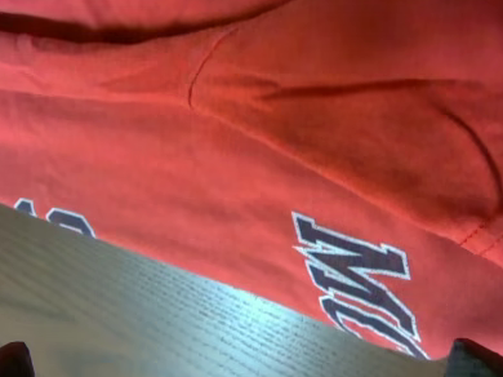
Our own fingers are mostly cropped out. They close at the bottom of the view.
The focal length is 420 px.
### What is the lateral distance, with direction, from the gripper tips to the T-shirt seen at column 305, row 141? No need to be exact. Say it as you would aloud.
Right: twenty-three millimetres.

### State the up/down offset of the T-shirt from the gripper's pointing line in the gripper's own frame. No need to be exact. Say it as you would aloud.
Up: thirty-six millimetres.

### How far past the fingertips, in the pointing direction, is the T-shirt? No need to be exact. Say it as you would aloud.
Seventy-two millimetres.

